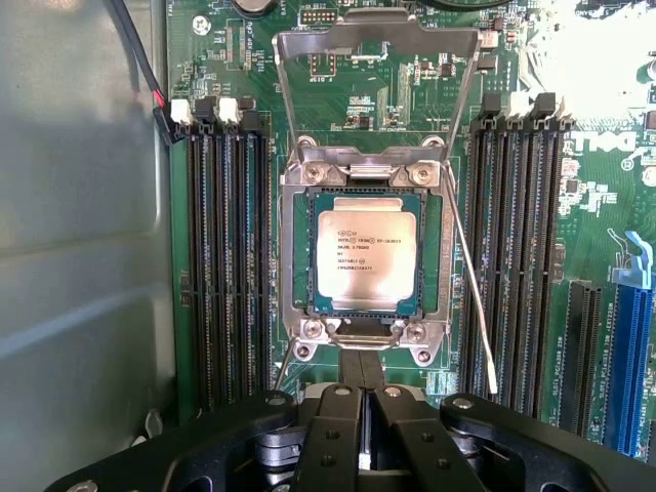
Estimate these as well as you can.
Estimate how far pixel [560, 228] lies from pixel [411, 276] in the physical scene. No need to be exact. 0.07 meters
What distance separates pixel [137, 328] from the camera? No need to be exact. 0.17 meters
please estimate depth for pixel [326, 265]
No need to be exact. 0.18 meters
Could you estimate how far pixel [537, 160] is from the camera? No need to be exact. 0.17 meters
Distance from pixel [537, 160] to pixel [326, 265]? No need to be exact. 0.10 meters
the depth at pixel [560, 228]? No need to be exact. 0.18 meters
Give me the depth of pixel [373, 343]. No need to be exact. 0.19 meters
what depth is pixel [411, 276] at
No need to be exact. 0.18 meters
